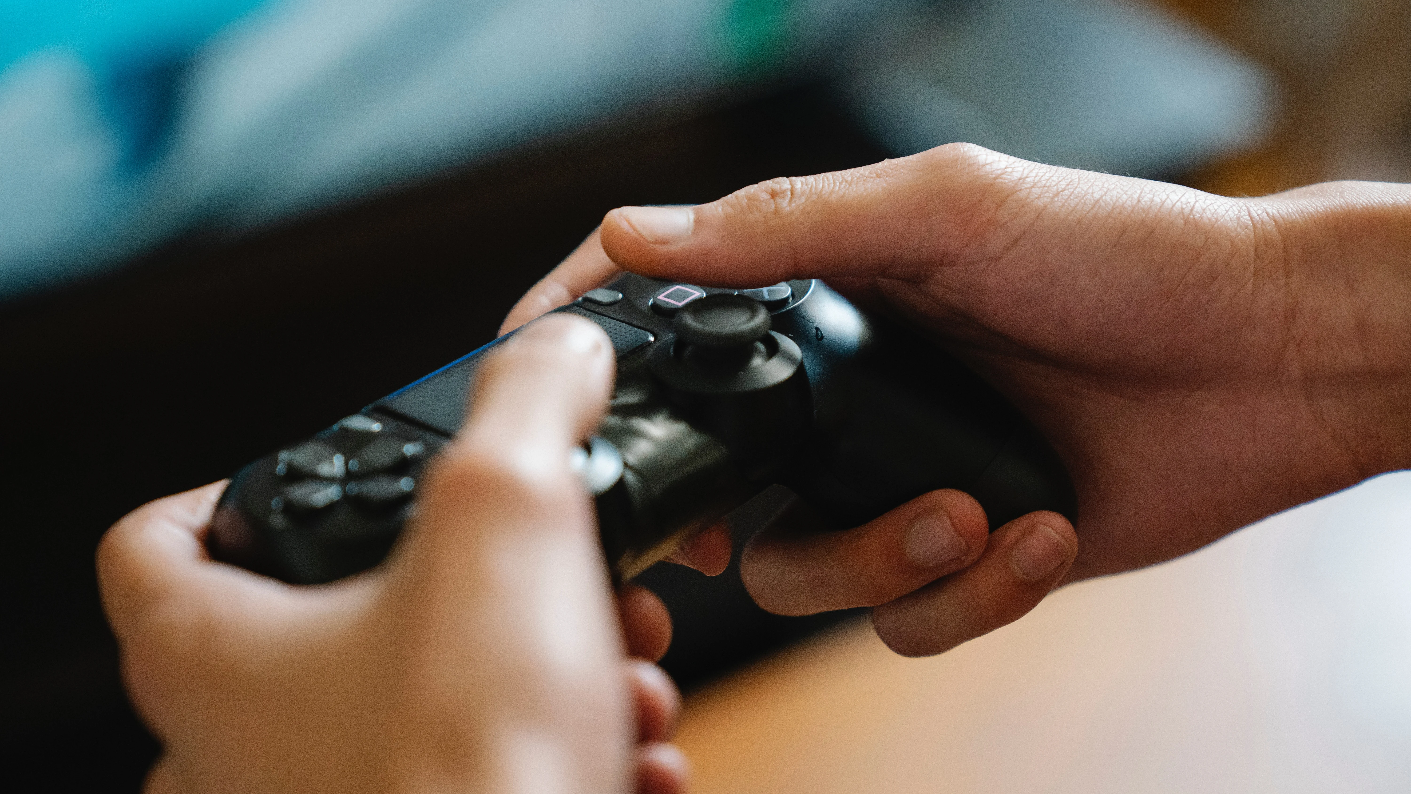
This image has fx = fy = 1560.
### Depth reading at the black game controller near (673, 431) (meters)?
0.267

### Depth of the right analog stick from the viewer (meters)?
0.278

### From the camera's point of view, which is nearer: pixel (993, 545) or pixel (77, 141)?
pixel (993, 545)

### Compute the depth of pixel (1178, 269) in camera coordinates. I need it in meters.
0.330

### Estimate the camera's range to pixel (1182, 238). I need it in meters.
0.331

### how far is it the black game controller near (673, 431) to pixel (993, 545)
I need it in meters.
0.086

